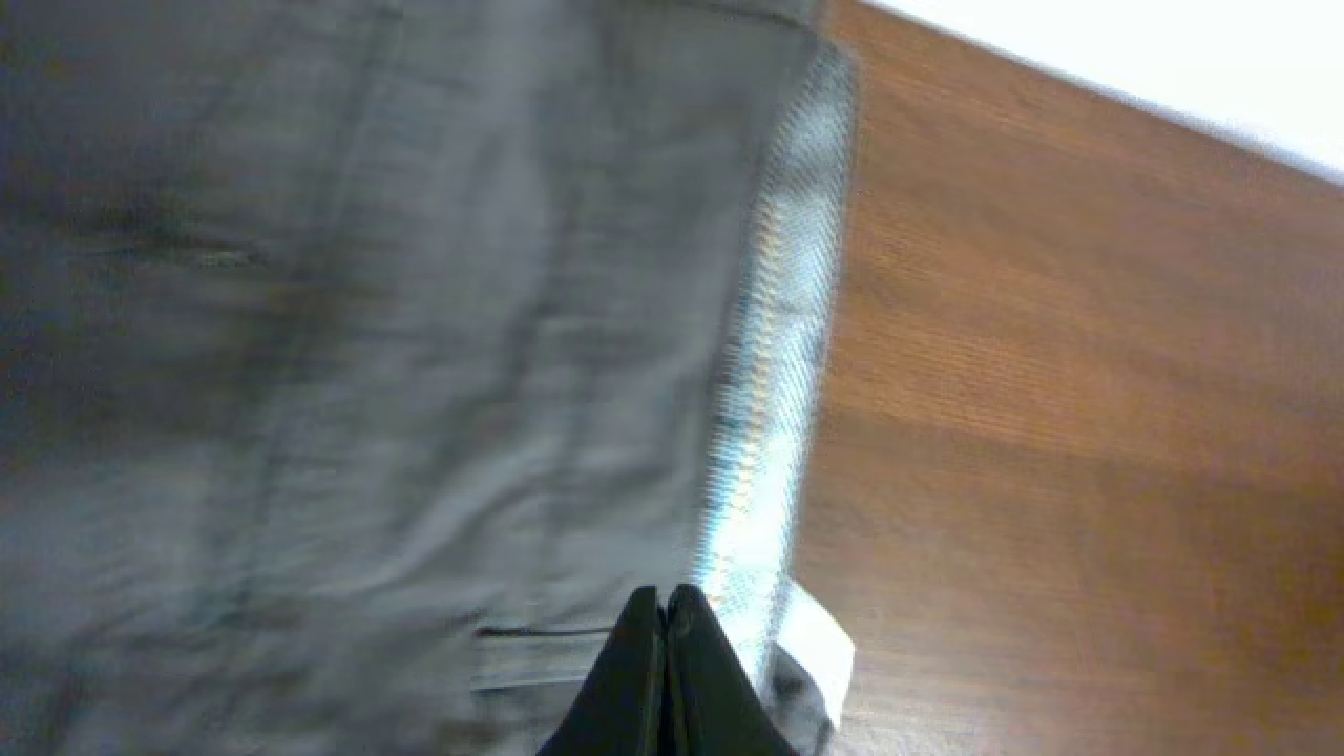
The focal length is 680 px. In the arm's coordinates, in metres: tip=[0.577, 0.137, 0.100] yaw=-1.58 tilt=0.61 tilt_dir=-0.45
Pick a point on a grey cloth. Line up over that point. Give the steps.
Grey cloth: pixel (374, 211)
Where the gripper would land: (566, 529)
Gap right in the picture: about -0.054 m
Gap up in the picture: about 0.088 m
Picture right, in the arm's axes = (cos(yaw), sin(yaw)) = (cos(-1.58), sin(-1.58)) = (-0.009, -1.000)
Picture up, in the arm's axes = (-sin(yaw), cos(yaw)) = (1.000, -0.009)
Move = gap right * picture right + gap up * picture up = -0.054 * (-0.009, -1.000) + 0.088 * (1.000, -0.009) = (0.088, 0.053) m
Target = tip + move = (0.577, 0.137) + (0.088, 0.053) = (0.665, 0.190) m
Length of the move = sqrt(0.088^2 + 0.053^2) = 0.103 m
Already lined up (within 0.02 m)? 0.103 >= 0.02, so no
